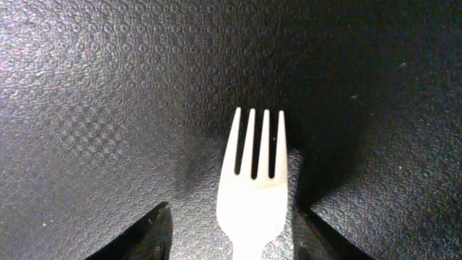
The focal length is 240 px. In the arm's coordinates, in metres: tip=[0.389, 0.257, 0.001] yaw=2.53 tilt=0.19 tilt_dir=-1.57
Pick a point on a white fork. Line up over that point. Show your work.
White fork: at (253, 198)
Going straight down, the gripper lands at: (228, 215)
Offset right in the image ~ 0.010 m
Offset up in the image ~ 0.015 m
Image right, in the arm's axes = (cos(yaw), sin(yaw)) = (cos(2.53), sin(2.53)) = (-0.819, 0.574)
Image up, in the arm's axes = (-sin(yaw), cos(yaw)) = (-0.574, -0.819)
Move = offset right * image right + offset up * image up = 0.010 * (-0.819, 0.574) + 0.015 * (-0.574, -0.819) = (-0.017, -0.007) m
New position = tip + move = (0.389, 0.257) + (-0.017, -0.007) = (0.372, 0.250) m
Distance to move = sqrt((-0.017)**2 + (-0.007)**2) = 0.018 m
Lined up before the move (within 0.02 m)? 0.018 < 0.02, so yes
